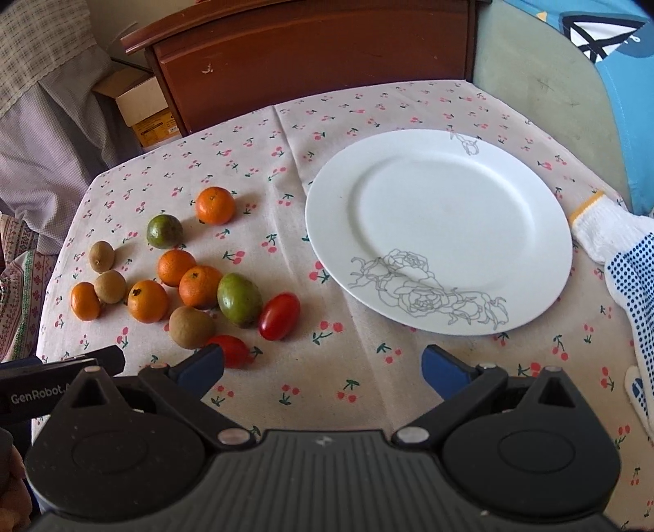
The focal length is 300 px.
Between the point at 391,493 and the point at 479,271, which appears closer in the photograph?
the point at 391,493

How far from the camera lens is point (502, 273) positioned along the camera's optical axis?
0.175 meters

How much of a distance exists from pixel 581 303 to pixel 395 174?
180mm

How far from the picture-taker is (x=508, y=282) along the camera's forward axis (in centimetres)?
16.9

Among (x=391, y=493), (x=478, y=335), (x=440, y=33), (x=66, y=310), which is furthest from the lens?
(x=440, y=33)

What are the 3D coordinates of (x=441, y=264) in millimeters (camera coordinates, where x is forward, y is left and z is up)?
(187, -76, 7)

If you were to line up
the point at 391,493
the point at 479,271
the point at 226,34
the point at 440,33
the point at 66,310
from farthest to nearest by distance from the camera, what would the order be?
the point at 440,33 > the point at 226,34 > the point at 66,310 > the point at 479,271 > the point at 391,493

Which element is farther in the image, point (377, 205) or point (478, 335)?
point (377, 205)

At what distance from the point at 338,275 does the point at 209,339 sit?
0.286 ft

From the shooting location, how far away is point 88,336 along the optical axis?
0.197 metres

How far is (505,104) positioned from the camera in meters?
0.298

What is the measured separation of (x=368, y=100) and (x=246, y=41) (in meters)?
0.174

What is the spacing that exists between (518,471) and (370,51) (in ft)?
1.446

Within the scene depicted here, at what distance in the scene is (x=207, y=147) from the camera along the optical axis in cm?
31.7

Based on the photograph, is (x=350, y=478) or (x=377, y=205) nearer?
(x=350, y=478)

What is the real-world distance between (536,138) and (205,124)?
43.4cm

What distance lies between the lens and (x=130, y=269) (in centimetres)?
23.1

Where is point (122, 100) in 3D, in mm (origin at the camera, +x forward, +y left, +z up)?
(401, 370, 321)

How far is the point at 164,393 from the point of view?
7.1 centimetres

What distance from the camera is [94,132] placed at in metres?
0.391

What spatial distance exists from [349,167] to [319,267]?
0.096 meters

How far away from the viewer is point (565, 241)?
0.170 metres

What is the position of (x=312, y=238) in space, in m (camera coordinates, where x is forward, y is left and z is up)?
(0.199, 0.007, 0.024)
